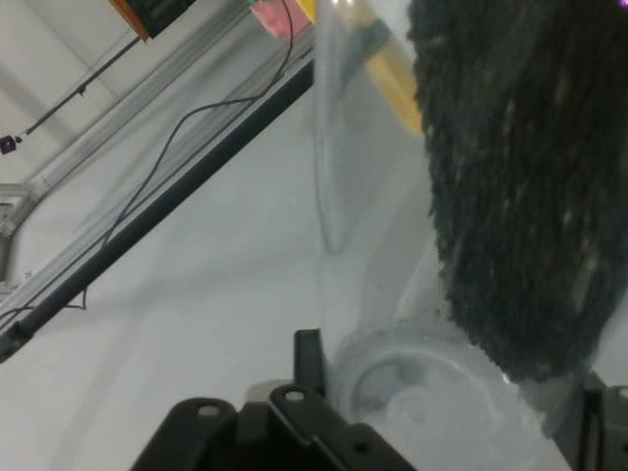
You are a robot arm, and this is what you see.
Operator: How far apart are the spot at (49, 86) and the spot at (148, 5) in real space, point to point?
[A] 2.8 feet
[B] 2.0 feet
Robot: B
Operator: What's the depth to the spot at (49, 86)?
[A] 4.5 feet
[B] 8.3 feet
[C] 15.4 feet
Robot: B
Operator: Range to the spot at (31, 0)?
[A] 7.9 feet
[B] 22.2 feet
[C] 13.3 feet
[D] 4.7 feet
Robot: A
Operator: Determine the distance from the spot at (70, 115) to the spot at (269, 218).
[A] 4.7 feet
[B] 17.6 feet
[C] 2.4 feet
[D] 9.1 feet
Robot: A
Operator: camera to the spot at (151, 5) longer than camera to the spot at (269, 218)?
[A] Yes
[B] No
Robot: A
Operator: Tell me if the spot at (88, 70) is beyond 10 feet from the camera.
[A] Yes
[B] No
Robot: B
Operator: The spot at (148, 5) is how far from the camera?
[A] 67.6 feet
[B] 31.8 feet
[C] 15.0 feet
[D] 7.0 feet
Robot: D
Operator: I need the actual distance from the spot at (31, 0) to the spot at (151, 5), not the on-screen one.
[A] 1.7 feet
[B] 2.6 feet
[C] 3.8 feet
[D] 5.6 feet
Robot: A
